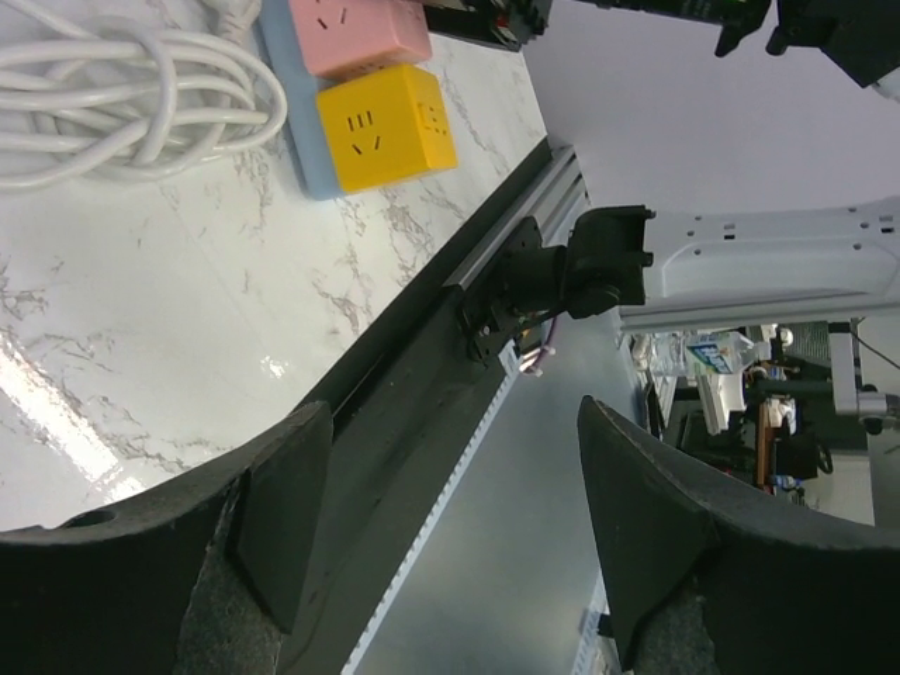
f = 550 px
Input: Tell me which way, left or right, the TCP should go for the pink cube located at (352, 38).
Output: Left
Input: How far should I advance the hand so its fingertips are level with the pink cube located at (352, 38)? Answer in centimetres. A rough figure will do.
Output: ~24 cm
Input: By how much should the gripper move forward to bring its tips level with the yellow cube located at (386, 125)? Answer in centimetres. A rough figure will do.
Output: ~22 cm
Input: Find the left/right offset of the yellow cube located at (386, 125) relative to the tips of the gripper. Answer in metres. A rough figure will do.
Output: 0.04 m left
